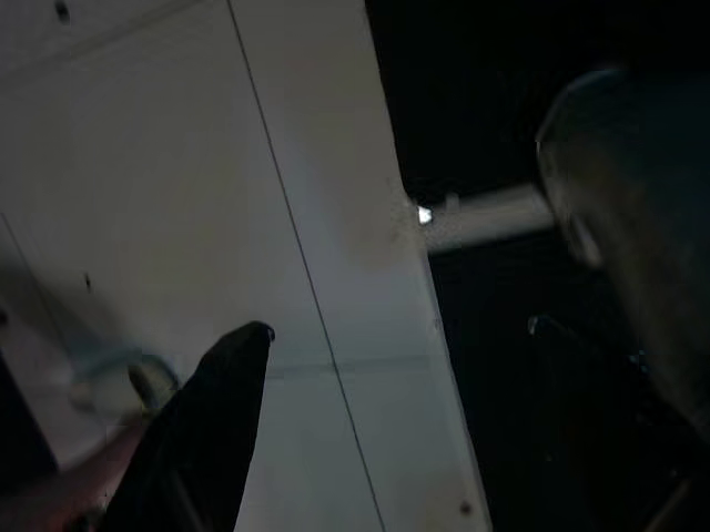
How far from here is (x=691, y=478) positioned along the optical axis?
6.4 cm

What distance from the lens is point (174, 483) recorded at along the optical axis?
6.3 cm

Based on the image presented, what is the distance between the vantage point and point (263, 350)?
10.1cm

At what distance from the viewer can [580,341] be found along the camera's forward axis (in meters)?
0.09

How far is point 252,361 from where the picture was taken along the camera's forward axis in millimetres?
94

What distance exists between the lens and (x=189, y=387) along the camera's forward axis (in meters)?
0.08

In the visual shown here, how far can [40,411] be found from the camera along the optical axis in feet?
2.68

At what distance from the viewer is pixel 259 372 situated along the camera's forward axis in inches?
3.93

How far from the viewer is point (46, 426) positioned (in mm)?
817
